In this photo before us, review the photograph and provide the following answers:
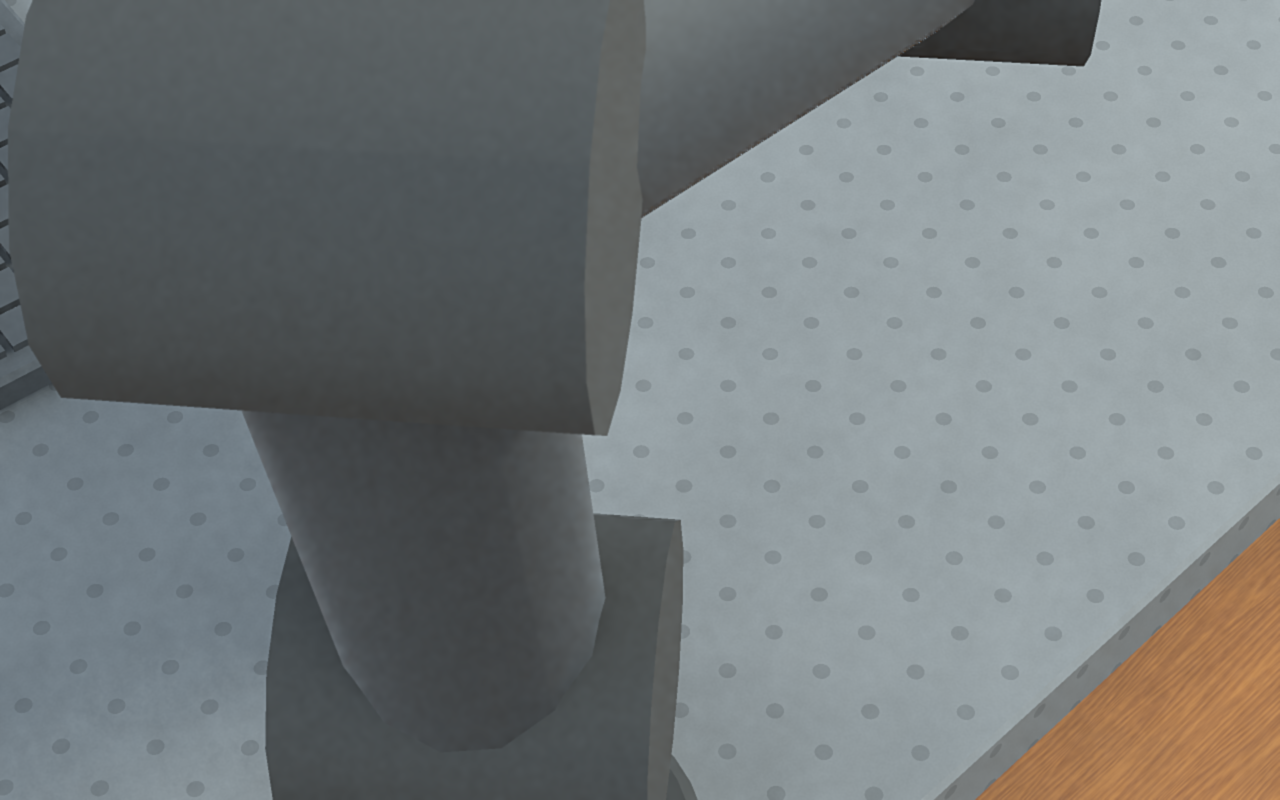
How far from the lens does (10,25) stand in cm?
90.3

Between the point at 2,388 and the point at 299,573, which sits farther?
the point at 2,388

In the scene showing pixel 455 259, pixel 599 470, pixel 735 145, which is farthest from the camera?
pixel 599 470

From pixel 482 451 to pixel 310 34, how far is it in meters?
0.095

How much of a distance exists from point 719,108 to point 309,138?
11.3cm

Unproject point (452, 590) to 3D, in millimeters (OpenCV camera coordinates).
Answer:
(-37, 38, 459)

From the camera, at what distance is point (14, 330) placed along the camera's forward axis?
2.606 ft

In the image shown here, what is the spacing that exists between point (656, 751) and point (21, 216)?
247 millimetres

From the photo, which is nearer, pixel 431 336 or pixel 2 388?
pixel 431 336

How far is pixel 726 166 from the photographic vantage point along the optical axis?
86.1cm

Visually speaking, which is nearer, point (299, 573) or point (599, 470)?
point (299, 573)

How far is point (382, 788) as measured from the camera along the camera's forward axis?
54.3 cm

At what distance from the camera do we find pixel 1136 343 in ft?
2.620

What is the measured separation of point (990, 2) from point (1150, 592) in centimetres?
23.7

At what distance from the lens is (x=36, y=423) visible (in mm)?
789

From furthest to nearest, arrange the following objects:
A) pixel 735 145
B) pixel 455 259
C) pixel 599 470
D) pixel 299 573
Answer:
pixel 599 470 → pixel 299 573 → pixel 735 145 → pixel 455 259

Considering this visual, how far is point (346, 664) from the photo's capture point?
52.8cm

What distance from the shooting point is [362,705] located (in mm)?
535

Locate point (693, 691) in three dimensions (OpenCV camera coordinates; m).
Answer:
(0.016, 0.090, 0.712)

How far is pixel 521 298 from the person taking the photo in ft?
1.154

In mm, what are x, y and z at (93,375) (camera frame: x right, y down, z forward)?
(-89, -4, 376)

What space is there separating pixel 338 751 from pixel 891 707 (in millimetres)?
224
